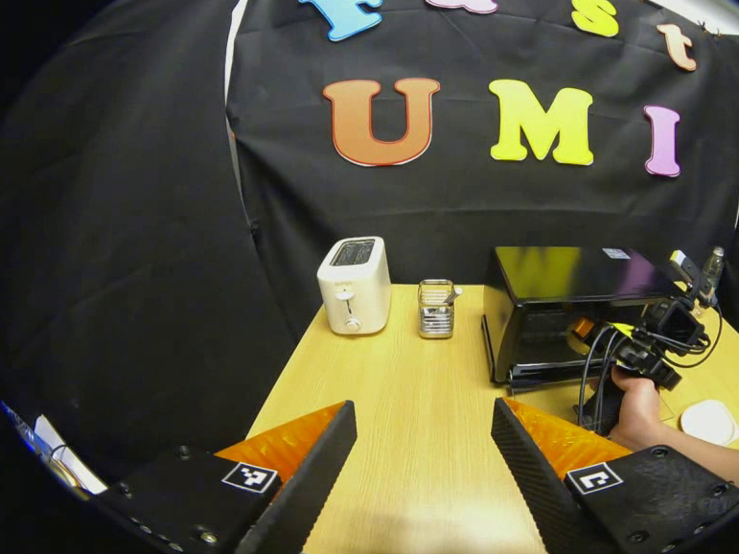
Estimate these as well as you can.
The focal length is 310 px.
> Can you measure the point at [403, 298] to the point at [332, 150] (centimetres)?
45.4 centimetres
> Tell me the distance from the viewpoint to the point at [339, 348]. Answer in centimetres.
57.3 centimetres
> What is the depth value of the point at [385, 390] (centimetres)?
46.0 centimetres
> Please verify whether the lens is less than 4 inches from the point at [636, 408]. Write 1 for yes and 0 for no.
0
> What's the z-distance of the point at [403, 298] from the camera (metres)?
0.710 metres
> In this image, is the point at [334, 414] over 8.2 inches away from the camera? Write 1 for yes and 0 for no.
0
